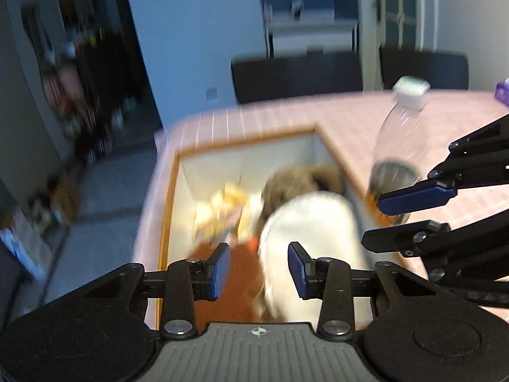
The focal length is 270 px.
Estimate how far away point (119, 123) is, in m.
2.71
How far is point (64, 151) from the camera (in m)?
2.14
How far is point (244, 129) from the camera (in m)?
0.66
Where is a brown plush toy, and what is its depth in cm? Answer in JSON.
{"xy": [292, 182], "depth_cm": 32.6}
